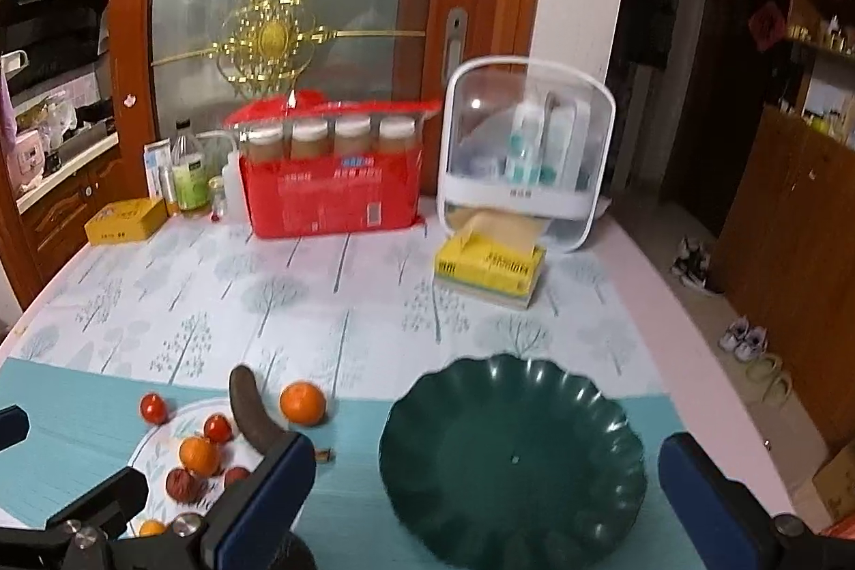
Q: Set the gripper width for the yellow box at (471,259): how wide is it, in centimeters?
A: 6.5 cm, roughly.
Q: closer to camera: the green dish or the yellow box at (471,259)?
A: The green dish is the nearer one.
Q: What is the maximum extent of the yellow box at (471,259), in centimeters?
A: It's 13.8 cm long.
